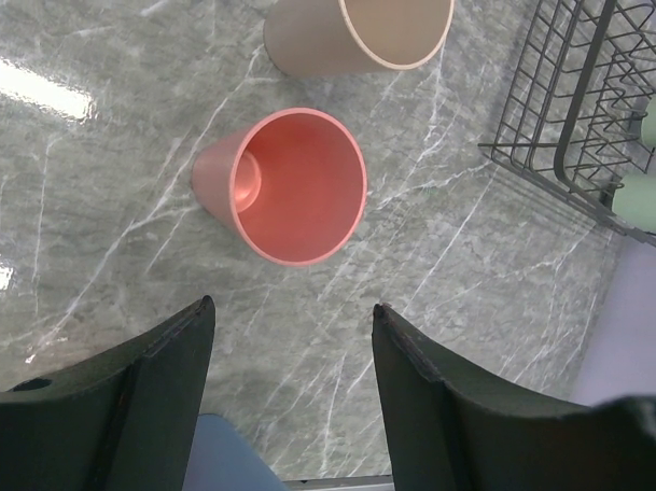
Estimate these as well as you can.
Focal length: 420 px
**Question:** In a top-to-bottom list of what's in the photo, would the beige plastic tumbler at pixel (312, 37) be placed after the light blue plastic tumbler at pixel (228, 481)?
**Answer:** no

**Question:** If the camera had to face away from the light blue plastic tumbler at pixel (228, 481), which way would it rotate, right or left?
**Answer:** right

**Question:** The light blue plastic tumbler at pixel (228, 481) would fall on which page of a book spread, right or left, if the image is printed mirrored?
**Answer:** right

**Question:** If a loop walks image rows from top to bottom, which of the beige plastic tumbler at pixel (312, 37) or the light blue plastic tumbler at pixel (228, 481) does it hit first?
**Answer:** the beige plastic tumbler

